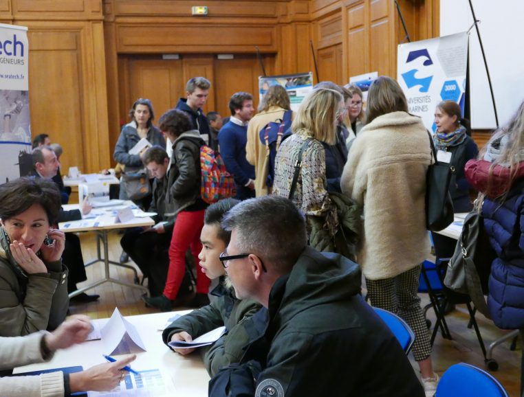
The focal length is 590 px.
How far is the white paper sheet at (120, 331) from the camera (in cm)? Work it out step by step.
Endpoints: (116, 307), (116, 354)
True size: about 16.7 cm
Apparent size = 354 - 307 = 47 px
Depth = focal length * true size / apparent size = 590 * 16.7 / 47 = 209.6 cm
